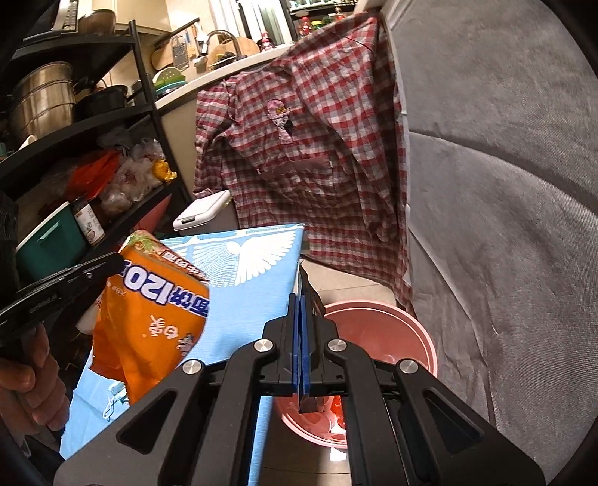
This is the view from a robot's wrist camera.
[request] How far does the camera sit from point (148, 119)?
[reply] About 72.7 centimetres
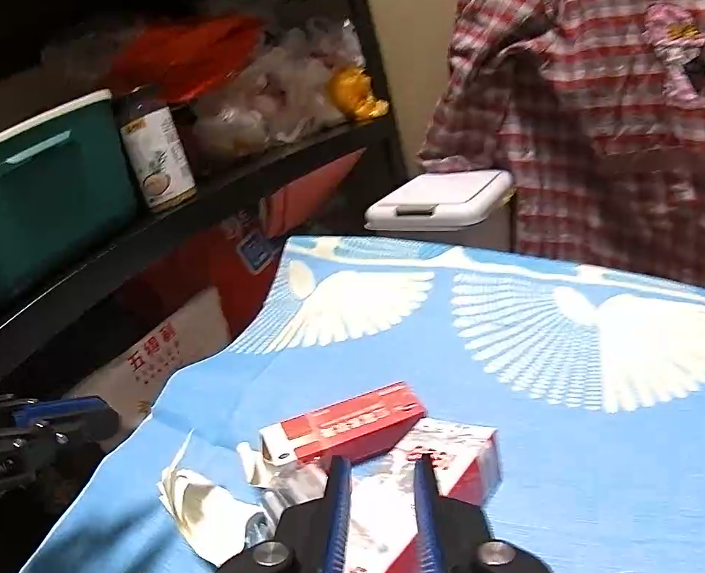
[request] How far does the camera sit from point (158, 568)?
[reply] About 22.4 centimetres
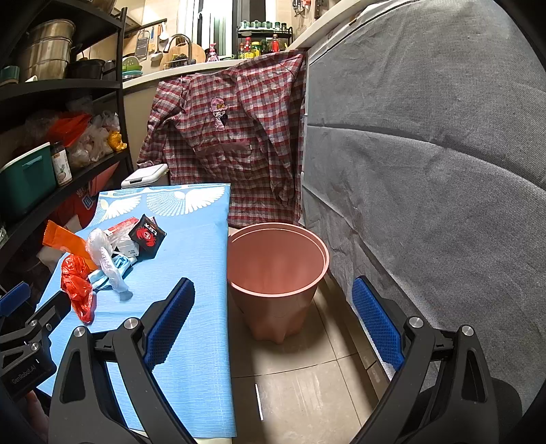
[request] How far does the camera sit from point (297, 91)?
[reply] About 58.9 centimetres
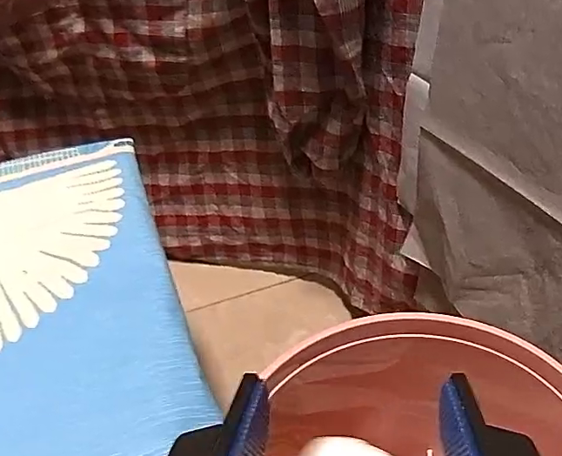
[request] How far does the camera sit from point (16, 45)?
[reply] About 59.5 centimetres
